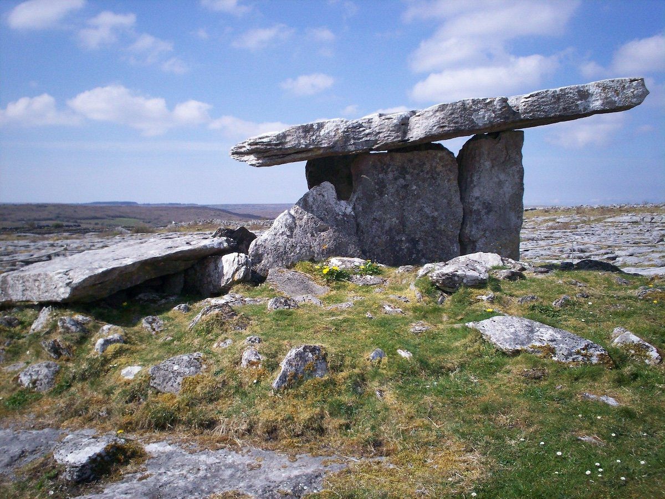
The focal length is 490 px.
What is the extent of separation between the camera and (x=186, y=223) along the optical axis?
143 ft

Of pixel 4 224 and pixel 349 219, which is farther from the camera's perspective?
pixel 4 224

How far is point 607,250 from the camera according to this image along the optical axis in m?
20.2

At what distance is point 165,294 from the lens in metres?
13.4

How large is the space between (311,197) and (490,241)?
19.4ft

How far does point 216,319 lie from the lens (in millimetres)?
10250

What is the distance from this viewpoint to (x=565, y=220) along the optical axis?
3628cm

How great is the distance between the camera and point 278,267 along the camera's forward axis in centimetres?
1392

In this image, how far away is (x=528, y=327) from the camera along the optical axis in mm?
8836

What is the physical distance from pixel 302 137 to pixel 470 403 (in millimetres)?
9216

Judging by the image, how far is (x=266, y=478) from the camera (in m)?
6.11

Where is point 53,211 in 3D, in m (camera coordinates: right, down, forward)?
(-27.34, -3.72, 47.59)

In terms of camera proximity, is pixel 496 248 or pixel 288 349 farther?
pixel 496 248

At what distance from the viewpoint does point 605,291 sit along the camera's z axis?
1112 cm

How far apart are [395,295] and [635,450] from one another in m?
6.23

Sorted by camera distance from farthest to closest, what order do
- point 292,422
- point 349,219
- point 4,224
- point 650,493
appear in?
point 4,224 > point 349,219 > point 292,422 > point 650,493

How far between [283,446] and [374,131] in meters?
9.69

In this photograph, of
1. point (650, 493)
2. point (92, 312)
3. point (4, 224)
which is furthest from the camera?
point (4, 224)

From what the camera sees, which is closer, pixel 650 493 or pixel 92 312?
pixel 650 493

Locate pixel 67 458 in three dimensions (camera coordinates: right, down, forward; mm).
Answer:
(-3482, 2753, 6391)

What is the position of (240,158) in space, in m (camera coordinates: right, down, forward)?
(-2.84, -2.80, 14.93)

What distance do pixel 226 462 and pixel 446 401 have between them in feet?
11.1

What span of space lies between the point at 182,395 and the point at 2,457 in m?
2.59
